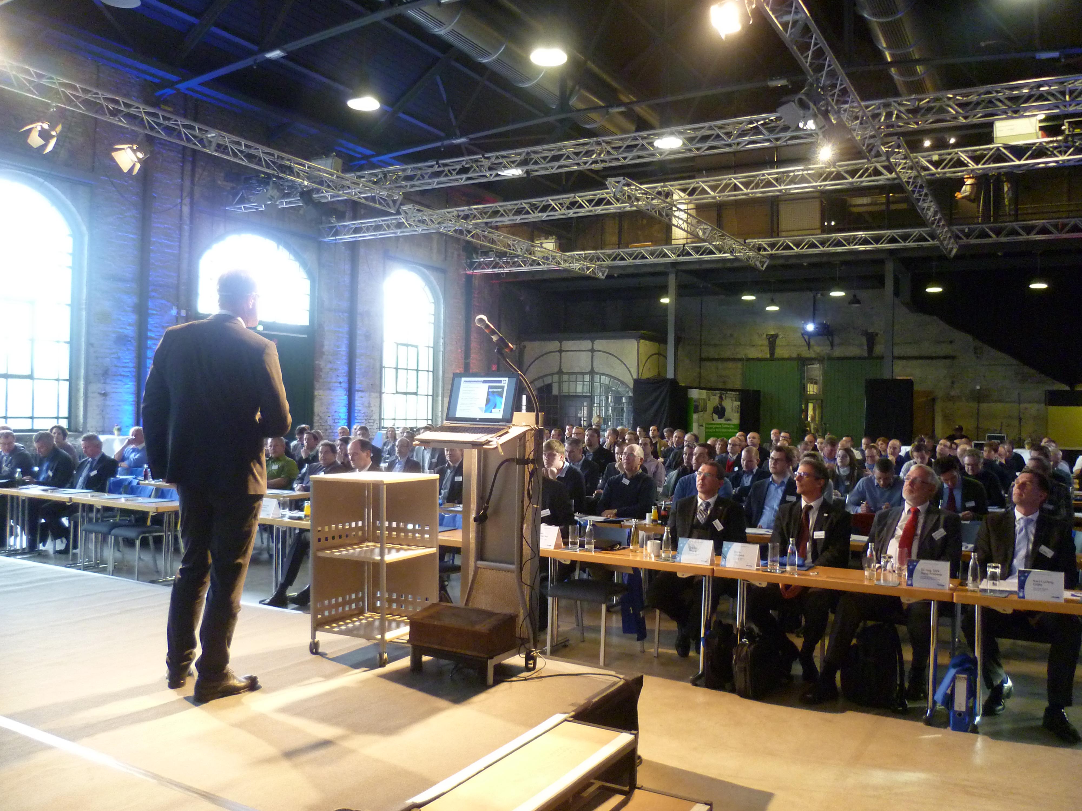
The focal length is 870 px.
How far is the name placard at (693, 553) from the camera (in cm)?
535.5
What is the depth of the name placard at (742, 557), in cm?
530.4
